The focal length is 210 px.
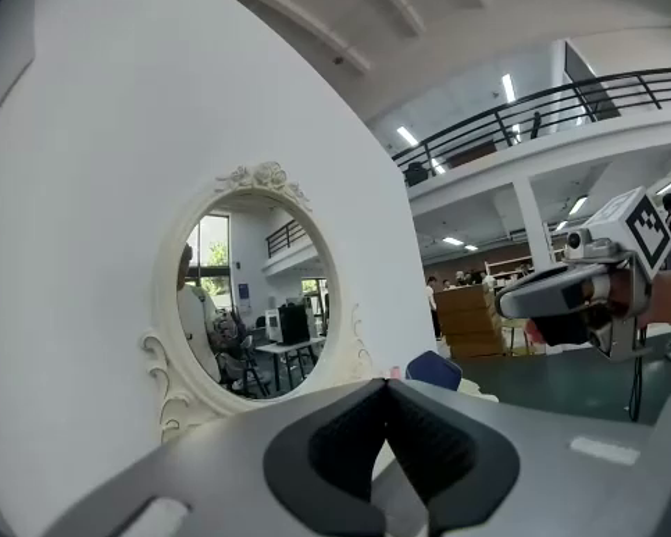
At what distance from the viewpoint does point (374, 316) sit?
0.81 meters

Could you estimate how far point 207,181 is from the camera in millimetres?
487

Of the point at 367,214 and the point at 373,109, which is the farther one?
the point at 373,109

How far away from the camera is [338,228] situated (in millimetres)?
762

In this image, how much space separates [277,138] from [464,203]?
297.0cm

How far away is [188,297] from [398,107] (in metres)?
4.55

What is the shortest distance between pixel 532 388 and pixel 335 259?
2.16 m

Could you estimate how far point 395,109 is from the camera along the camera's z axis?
342.5 centimetres

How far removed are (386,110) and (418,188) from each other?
1982 millimetres

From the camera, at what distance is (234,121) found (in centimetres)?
55.9

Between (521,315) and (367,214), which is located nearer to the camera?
(521,315)

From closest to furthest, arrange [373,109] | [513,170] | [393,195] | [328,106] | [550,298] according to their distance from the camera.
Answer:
[550,298]
[328,106]
[393,195]
[513,170]
[373,109]

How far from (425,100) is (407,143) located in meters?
1.06

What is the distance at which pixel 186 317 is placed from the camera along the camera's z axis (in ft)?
1.42

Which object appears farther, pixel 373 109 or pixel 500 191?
pixel 373 109

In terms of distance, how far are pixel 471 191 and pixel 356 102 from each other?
273.3cm

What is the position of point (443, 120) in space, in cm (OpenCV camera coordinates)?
(205.5, -309.8, 344.7)

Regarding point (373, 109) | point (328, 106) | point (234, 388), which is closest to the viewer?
point (234, 388)

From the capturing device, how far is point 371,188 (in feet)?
3.33

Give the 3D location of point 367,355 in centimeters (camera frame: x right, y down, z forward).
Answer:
(11.0, 31.9, 72.7)

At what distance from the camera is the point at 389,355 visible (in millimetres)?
822

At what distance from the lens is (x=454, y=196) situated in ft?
8.37

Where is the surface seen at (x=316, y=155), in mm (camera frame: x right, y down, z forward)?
(-85, -430, 766)
